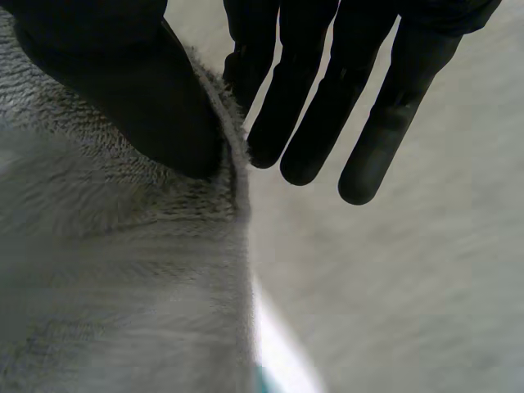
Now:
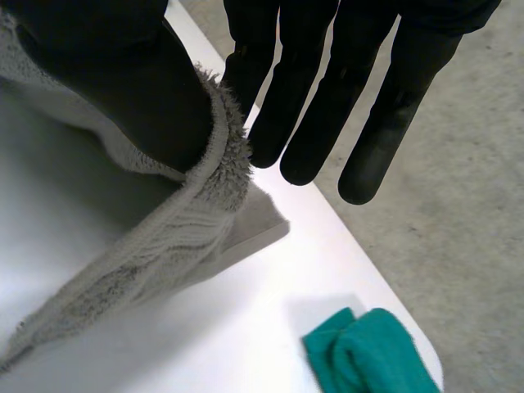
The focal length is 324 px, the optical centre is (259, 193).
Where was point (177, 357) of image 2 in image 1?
out of view
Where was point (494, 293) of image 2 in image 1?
[381, 326]
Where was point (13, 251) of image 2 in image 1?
out of view
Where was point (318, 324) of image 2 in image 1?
out of view
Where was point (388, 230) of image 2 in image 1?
[280, 257]
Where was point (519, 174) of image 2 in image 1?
[407, 205]
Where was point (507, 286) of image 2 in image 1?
[392, 319]
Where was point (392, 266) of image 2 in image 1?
[283, 296]
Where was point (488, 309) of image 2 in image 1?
[374, 342]
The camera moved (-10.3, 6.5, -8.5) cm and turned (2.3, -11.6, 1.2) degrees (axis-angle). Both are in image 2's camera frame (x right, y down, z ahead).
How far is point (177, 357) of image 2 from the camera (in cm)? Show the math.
Match in image 1: out of view, so can't triangulate
Depth by eye ≈ 25.0 cm
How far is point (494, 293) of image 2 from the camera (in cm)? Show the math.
Match in image 1: (381, 326)
Lens distortion: small
Corrected for the turn = (381, 326) rotated by (-2.3, 11.6, -1.2) degrees = (470, 353)
Disparity in y = 353 - 293 = 60 px
Pixels from centre = 353 - 193 = 160 px
Depth = (focal length · move down - pixels from centre · move ahead) / disparity = (324 · 6.5 - 160 · (-8.5)) / 60 = (2106 - (-1360)) / 60 = 3466 / 60 = 57.8 cm
